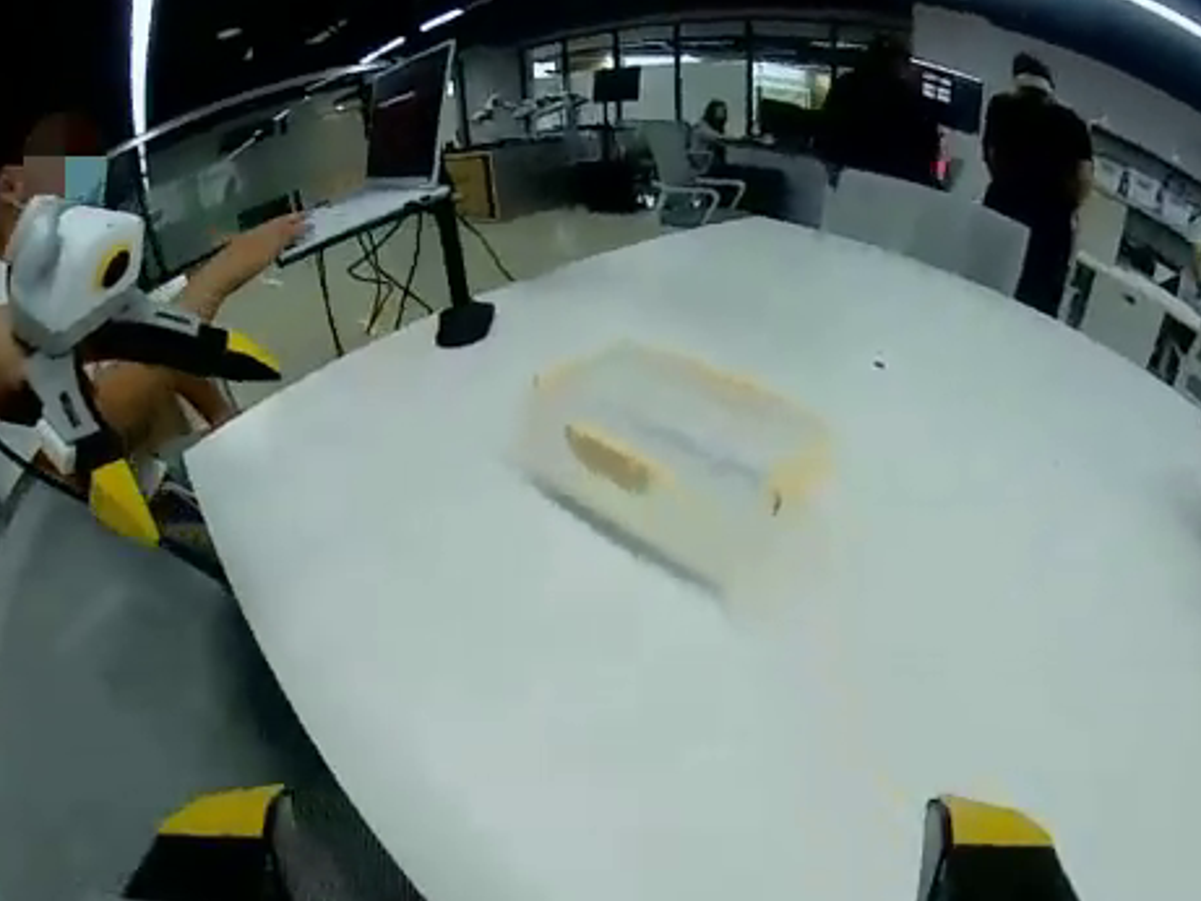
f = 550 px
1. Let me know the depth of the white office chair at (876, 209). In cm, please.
In this image, the depth of the white office chair at (876, 209) is roughly 92.4 cm.
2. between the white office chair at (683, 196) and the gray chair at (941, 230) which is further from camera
Measured from the camera, the farther of the white office chair at (683, 196) and the gray chair at (941, 230) is the white office chair.
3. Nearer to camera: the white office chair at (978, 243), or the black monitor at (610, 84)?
Looking at the white office chair at (978, 243) and the black monitor at (610, 84), the camera sits closer to the white office chair.
